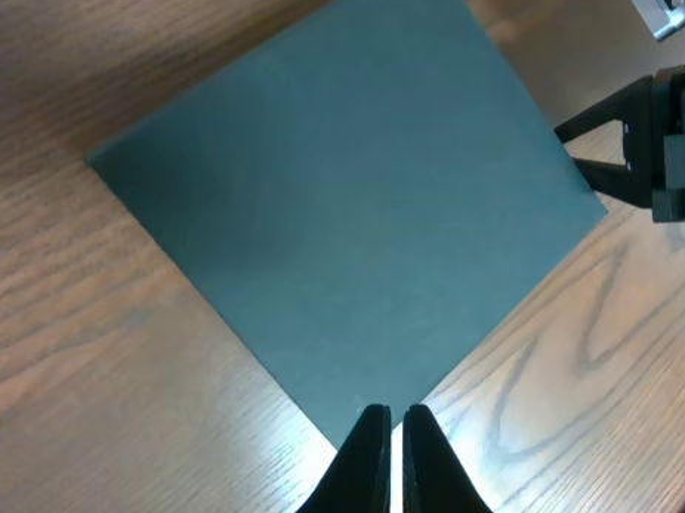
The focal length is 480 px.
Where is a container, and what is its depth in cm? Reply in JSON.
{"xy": [346, 215], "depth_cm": 22.9}
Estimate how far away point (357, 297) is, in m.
0.229
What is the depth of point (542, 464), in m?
0.349
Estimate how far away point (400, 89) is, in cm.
24.2
